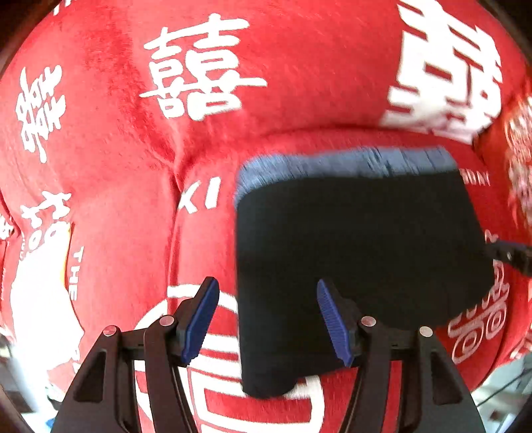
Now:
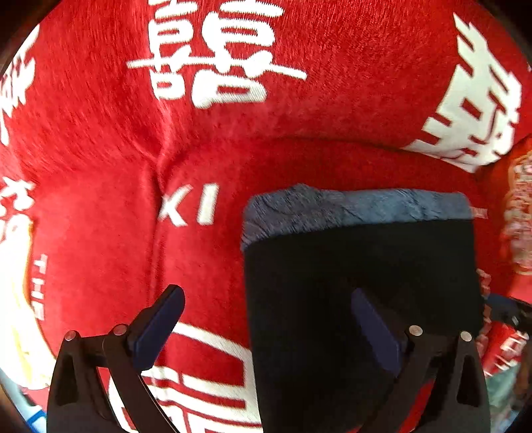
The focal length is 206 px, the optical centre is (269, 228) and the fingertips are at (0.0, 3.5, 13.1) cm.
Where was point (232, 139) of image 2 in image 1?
[228, 141]
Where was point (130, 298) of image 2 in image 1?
[153, 275]
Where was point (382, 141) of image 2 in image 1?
[351, 120]
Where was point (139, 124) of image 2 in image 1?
[156, 138]
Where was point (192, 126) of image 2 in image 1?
[194, 134]
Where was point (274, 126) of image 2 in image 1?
[255, 125]
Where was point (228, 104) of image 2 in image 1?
[216, 114]
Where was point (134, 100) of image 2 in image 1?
[149, 121]
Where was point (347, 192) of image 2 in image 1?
[312, 154]
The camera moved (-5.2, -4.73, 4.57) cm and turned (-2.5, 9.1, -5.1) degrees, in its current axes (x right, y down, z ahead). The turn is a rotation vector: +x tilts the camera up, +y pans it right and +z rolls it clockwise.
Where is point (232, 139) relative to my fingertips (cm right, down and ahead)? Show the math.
Same point in image 1: (228, 141)
Lens distortion: small
Without the rotation = (228, 141) rotated by (2.5, -9.1, 5.1) degrees = (200, 121)
Disparity in x = 200 - 232 = -32 px
Pixels from centre = 200 - 269 = -69 px
Depth = (focal length * move right - pixels from centre * move ahead) / disparity = (206 * (-5.2) - (-69) * 4.57) / (-32) = (-1071.2 - (-315.33)) / (-32) = -755.87 / (-32) = 23.6 cm
Right of the camera: about -4.5 cm
Down from the camera: about -11.0 cm
Offset = (right, down, depth) - fingertips = (-4.5, -11.0, 23.6) - (0.0, 3.5, 13.1) = (-4.5, -14.5, 10.5) cm
Between the fingers? no
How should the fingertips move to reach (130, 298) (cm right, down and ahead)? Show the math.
Same point in image 1: (153, 275)
Lens distortion: too large to triangulate
Depth by eye: about 18.9 cm
Right of the camera: about -16.1 cm
Down from the camera: about 8.1 cm
Offset = (right, down, depth) - fingertips = (-16.1, 8.1, 18.9) - (0.0, 3.5, 13.1) = (-16.1, 4.6, 5.8) cm
Between the fingers? no
